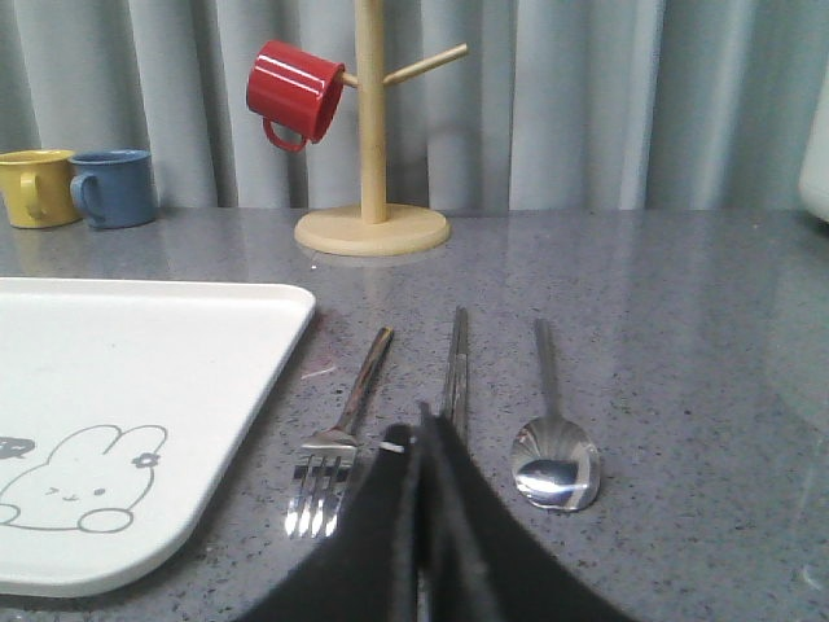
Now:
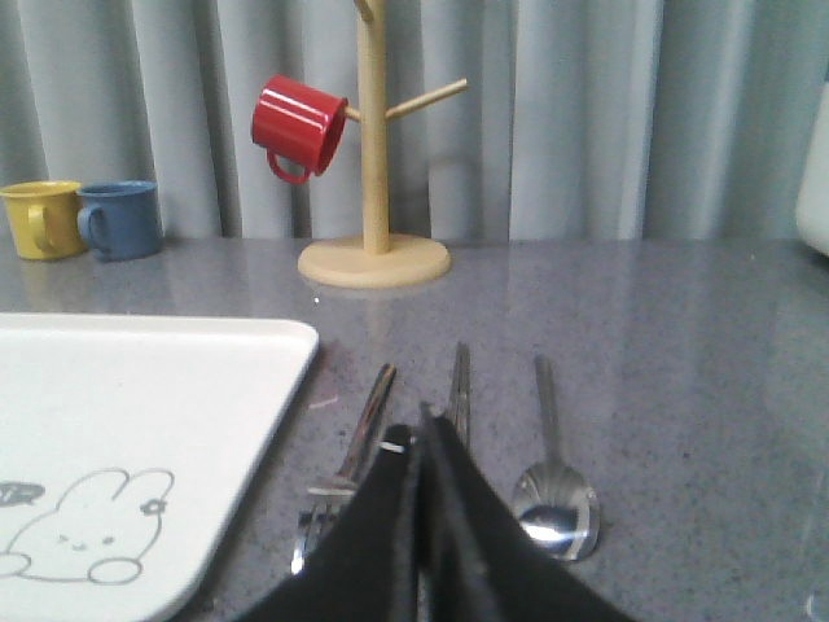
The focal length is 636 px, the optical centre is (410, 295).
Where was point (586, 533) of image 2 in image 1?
[586, 485]
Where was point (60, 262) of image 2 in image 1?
[53, 230]
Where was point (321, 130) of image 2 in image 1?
[318, 96]
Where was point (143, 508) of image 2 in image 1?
[135, 461]
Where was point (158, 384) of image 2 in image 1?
[152, 345]
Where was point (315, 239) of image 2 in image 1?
[312, 208]
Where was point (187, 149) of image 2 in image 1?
[181, 118]
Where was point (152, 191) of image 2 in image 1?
[145, 159]
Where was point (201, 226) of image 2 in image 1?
[197, 196]
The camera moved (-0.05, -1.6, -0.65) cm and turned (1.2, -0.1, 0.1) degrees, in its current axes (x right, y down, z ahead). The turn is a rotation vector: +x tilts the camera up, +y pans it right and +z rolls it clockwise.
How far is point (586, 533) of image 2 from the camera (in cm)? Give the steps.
In image 1: (586, 485)
Lens distortion: small
Corrected for the turn = (586, 485) rotated by (-1.2, 0.1, -0.1) degrees = (589, 499)
Parallax in y = 499 - 533 = -34 px
Pixels from centre = 499 - 295 = 204 px
Depth = (focal length * move down - pixels from centre * move ahead) / parallax = (636 * (-1.6) - 204 * (-0.65)) / (-34) = (-1017.6 - (-132.6)) / (-34) = -885 / (-34) = 26.0 cm
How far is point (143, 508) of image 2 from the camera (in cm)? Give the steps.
In image 1: (135, 461)
Lens distortion: small
Corrected for the turn = (135, 461) rotated by (-1.2, 0.1, -0.1) degrees = (135, 476)
Parallax in y = 476 - 508 = -32 px
Pixels from centre = 476 - 295 = 181 px
Depth = (focal length * move down - pixels from centre * move ahead) / parallax = (636 * (-1.6) - 181 * (-0.65)) / (-32) = (-1017.6 - (-117.65)) / (-32) = -899.95 / (-32) = 28.1 cm
